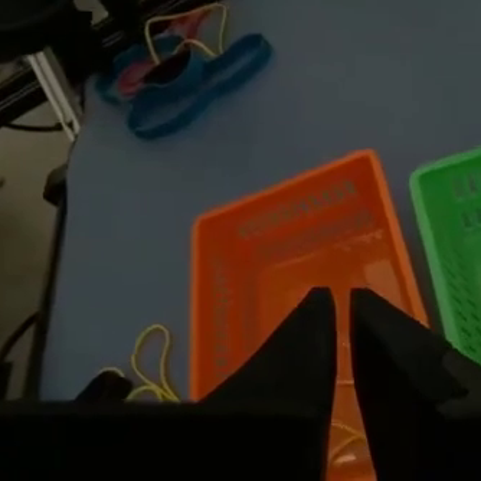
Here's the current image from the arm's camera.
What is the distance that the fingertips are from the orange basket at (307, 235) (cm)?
17.5
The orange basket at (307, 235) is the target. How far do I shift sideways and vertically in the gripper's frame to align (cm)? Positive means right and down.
(-0.7, 5.0)
